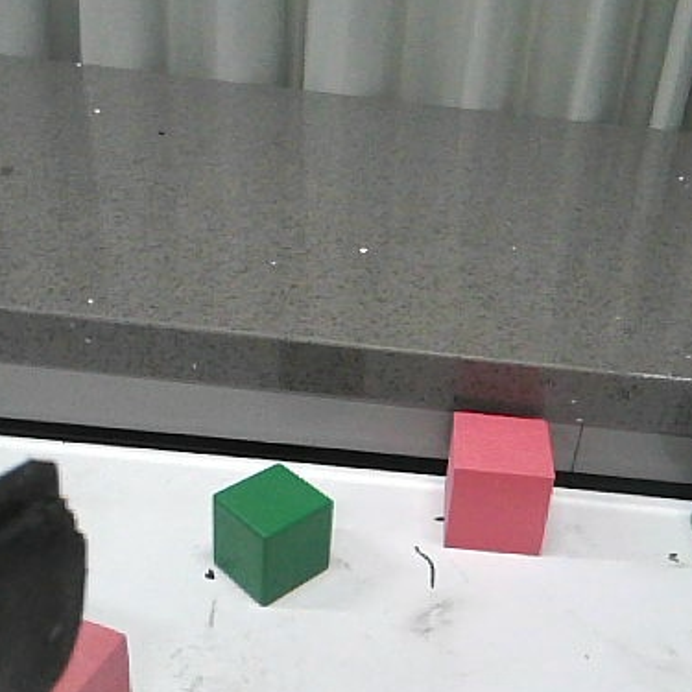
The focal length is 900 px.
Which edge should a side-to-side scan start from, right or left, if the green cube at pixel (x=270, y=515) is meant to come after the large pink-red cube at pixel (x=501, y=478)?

Right.

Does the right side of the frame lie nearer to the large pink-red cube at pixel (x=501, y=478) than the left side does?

Yes.

